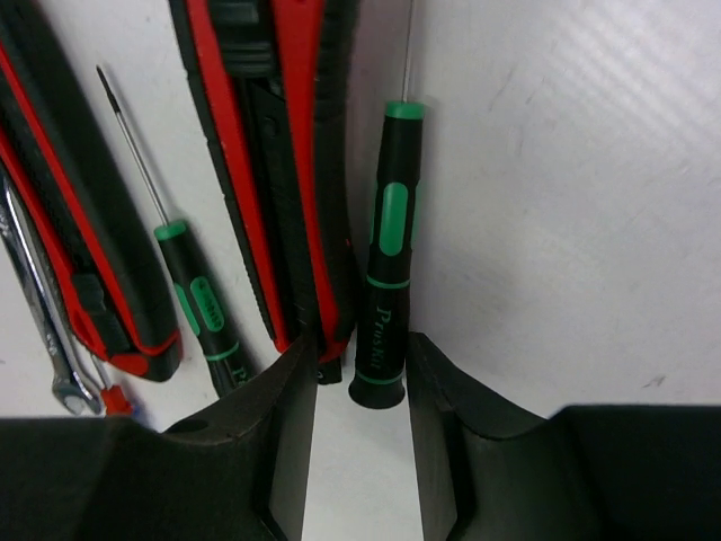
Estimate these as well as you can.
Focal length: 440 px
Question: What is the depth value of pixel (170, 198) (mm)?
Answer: 147

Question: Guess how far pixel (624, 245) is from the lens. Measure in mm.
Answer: 122

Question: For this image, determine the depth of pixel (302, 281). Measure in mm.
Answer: 132

